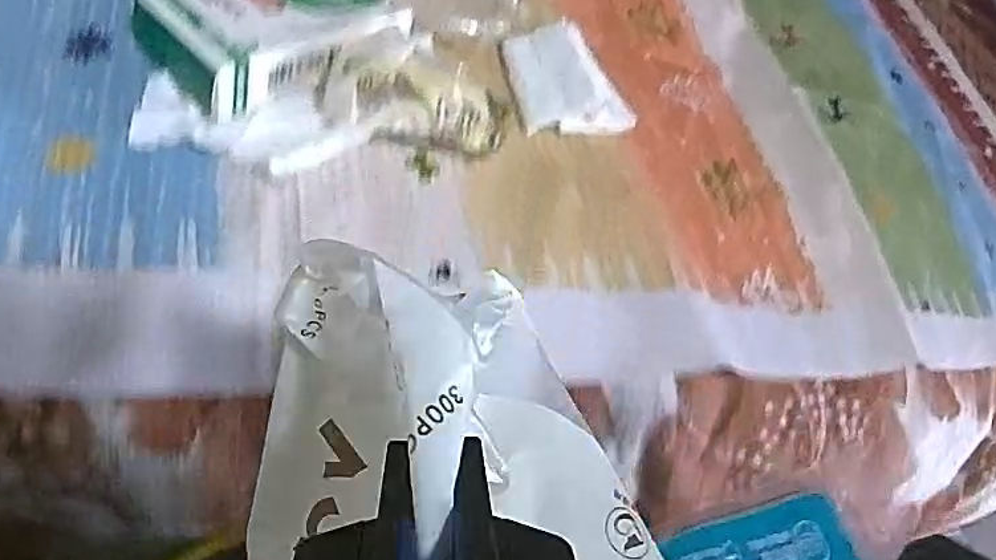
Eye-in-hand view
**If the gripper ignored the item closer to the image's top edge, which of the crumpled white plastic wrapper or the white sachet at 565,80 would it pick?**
the crumpled white plastic wrapper

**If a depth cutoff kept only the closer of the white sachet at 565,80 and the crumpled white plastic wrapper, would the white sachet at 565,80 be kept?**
no

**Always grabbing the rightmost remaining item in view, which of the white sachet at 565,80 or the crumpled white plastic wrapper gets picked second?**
the crumpled white plastic wrapper

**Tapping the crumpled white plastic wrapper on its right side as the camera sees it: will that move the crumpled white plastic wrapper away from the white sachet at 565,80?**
yes

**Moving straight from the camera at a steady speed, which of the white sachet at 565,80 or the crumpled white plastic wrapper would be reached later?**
the white sachet

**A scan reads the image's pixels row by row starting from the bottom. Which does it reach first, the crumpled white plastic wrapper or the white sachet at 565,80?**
the crumpled white plastic wrapper

